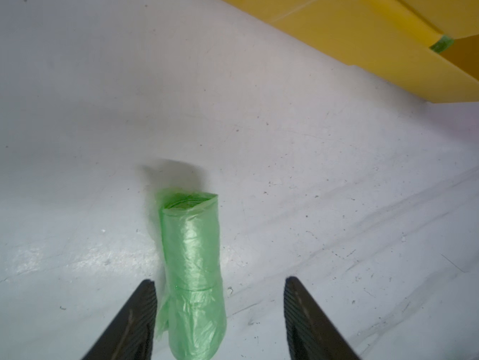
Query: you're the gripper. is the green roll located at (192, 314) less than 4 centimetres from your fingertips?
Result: No
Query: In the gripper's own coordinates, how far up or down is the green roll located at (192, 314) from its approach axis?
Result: 6.8 centimetres down
